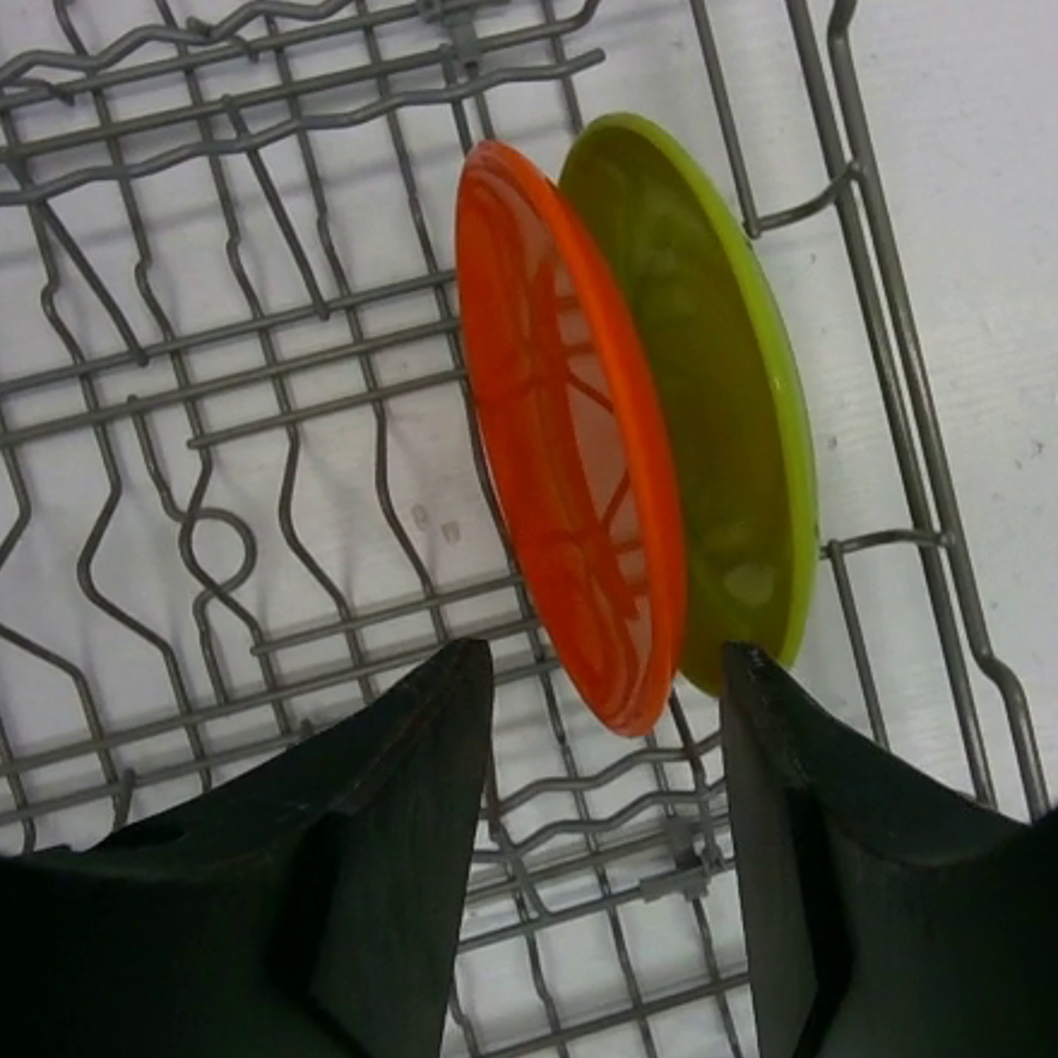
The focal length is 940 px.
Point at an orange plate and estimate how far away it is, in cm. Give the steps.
Location: (566, 397)
Edge pixels: (501, 146), (647, 729)
Size in the image = sqrt((647 - 501)^2 + (729 - 146)^2) = 601 px
Actual size: about 12.8 cm
Distance from the camera = focal length * actual size / size in the image = 940 * 12.8 / 601 = 20.0 cm
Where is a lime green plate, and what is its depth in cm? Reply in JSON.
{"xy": [676, 253], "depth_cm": 19.1}
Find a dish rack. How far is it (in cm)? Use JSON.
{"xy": [181, 501], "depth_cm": 29.9}
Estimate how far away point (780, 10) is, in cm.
30.9
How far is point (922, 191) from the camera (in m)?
0.317
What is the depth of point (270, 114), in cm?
29.4
